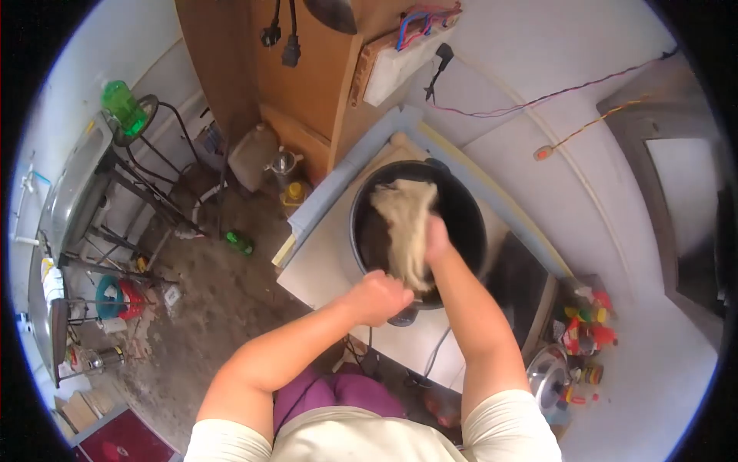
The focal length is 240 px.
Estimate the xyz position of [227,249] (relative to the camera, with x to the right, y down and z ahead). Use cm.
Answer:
(-75.8, 2.6, 108.1)

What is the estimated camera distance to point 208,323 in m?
0.965

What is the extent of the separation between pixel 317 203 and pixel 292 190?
0.393 m

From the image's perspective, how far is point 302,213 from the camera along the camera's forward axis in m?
0.511

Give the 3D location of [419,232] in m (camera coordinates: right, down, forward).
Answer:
(0.078, -0.019, 0.386)

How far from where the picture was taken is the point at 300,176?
3.104 ft

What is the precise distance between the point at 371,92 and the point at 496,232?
581 mm

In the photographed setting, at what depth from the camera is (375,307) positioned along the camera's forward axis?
1.146ft

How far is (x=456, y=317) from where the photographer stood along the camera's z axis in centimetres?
34.4

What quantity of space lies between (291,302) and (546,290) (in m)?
1.163

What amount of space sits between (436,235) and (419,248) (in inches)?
1.64

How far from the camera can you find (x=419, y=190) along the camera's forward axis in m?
0.396

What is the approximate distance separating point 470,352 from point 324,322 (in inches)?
8.76

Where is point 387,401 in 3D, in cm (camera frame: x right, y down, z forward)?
(3.9, 40.5, 51.6)

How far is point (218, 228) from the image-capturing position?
1041 mm

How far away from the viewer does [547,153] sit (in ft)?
1.409

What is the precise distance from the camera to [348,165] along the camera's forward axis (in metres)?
0.557
